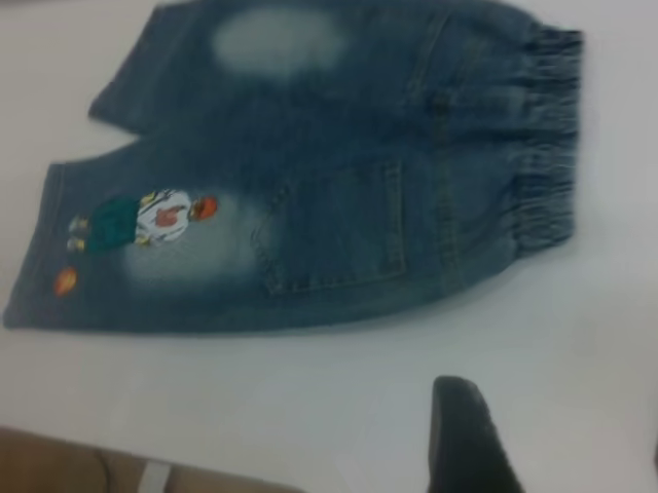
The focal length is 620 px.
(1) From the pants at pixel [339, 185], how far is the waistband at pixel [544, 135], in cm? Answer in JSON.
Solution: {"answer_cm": 16.8}
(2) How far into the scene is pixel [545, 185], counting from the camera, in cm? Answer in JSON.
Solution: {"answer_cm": 47.4}
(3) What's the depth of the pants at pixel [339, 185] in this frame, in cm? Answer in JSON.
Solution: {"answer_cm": 53.3}
